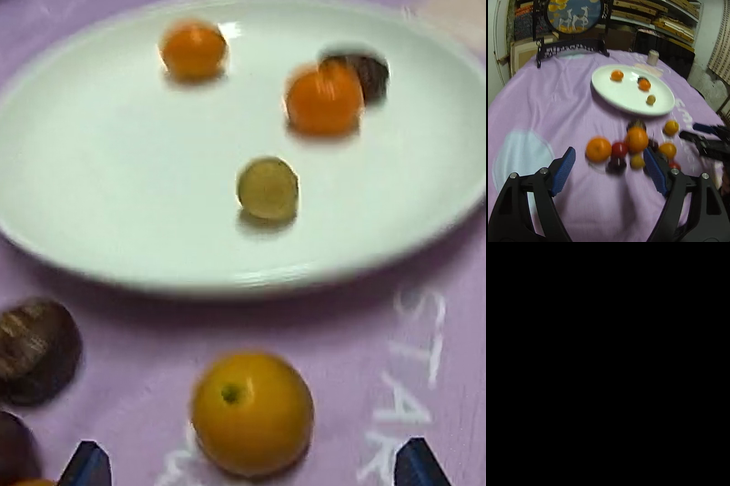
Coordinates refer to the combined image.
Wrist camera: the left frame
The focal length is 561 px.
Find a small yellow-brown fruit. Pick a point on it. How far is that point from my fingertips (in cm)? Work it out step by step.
Where the fingertips would meet: at (262, 464), depth ~ 12.9 cm
Small yellow-brown fruit: at (267, 187), depth ~ 21.7 cm
Forward = object depth - fingertip depth = 21.7 - 12.9 = 8.8 cm
Right of the fingertips ~ 0.3 cm
Down from the fingertips ~ -8.5 cm
Total distance = sqrt(forward**2 + right**2 + down**2) = sqrt(8.8**2 + 0.3**2 + (-8.5)**2) = 12.2 cm
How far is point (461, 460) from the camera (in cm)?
16.4
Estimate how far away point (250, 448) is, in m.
0.149
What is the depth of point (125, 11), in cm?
42.5
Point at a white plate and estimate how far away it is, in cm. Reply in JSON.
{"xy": [101, 206], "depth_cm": 24.3}
